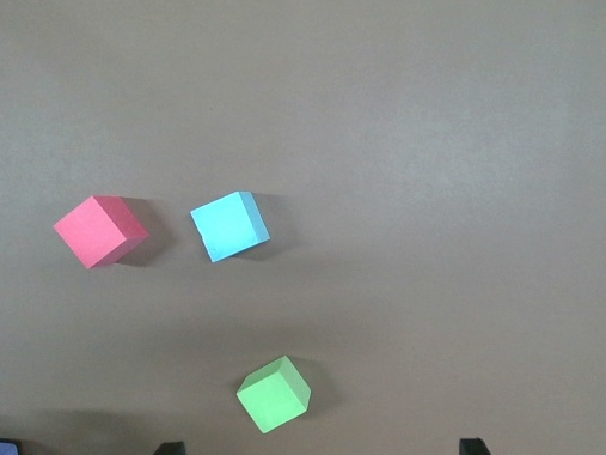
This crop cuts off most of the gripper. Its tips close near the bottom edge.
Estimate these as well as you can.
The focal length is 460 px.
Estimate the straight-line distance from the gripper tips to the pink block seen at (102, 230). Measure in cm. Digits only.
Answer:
44.7
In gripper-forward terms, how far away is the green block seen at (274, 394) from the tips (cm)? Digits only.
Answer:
35.8
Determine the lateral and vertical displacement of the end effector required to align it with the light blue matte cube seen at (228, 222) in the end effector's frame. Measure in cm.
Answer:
12.3 to the left; 8.0 up
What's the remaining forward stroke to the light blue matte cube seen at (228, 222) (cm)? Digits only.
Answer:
35.1
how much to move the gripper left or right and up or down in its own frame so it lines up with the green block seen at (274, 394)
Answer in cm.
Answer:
7.9 to the left; 11.7 down
